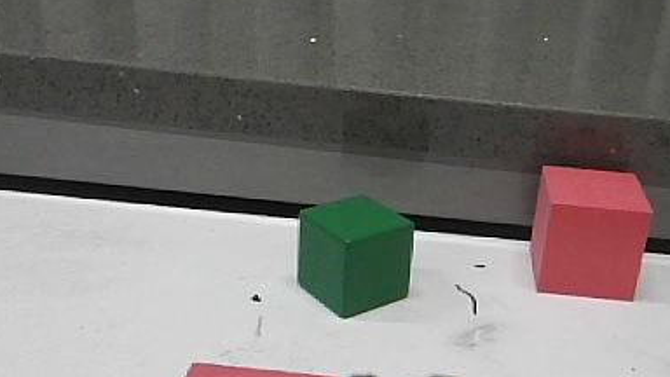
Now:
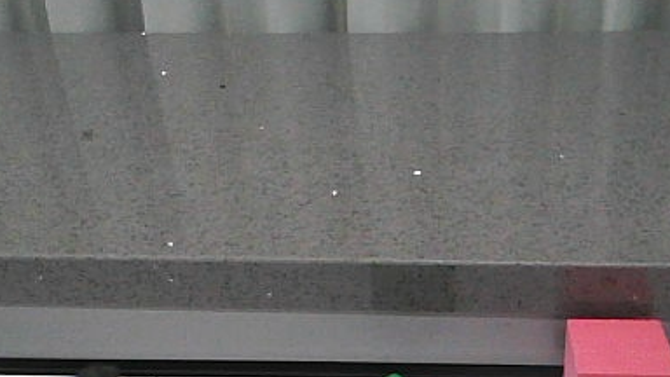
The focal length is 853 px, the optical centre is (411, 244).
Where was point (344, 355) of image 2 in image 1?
[312, 197]
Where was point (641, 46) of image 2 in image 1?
out of view
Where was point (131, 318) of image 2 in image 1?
[90, 132]
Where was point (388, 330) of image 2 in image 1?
[358, 169]
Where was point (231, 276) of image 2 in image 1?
[200, 93]
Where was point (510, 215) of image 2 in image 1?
[492, 71]
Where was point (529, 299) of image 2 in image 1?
[506, 144]
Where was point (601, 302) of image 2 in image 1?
[578, 154]
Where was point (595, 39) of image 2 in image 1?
out of view
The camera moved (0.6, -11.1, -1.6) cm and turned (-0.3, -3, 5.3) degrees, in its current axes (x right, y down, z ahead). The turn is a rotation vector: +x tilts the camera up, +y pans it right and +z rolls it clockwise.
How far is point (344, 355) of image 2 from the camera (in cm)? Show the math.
Same point in image 1: (312, 197)
Lens distortion: small
Without the rotation = (312, 197) rotated by (0.3, 3, -5.3) degrees = (353, 200)
Shift in y = 200 - 355 = -155 px
Pixels from centre = 200 - 244 = -44 px
Depth = (focal length * move down - pixels from centre * move ahead) / shift = (853 * (-11.1) - (-44) * (-1.6)) / (-155) = (-9468.3 - 70.4) / (-155) = -9538.7 / (-155) = 61.5 cm
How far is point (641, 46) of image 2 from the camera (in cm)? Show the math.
Same point in image 1: out of view, so can't triangulate
Estimated depth: about 104.3 cm
